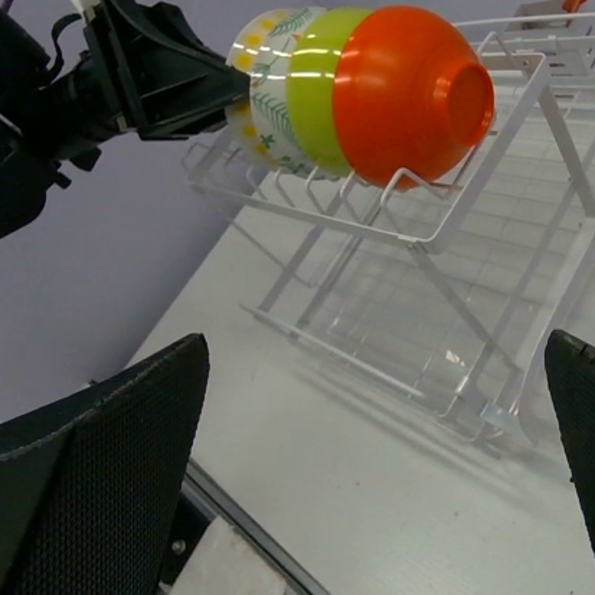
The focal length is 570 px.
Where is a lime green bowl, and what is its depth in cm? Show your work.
Pixel: (309, 90)
Endpoints: (314, 161), (333, 8)
Span in pixels = sqrt((333 - 314)^2 + (161 - 8)^2) = 154 px
Real span: about 9.5 cm
Distance from the camera = focal length * real span / span in pixels = 570 * 9.5 / 154 = 35.2 cm
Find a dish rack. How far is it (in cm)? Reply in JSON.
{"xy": [444, 284], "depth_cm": 36.1}
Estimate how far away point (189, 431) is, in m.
0.13
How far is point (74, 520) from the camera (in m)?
0.08
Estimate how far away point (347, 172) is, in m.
0.36
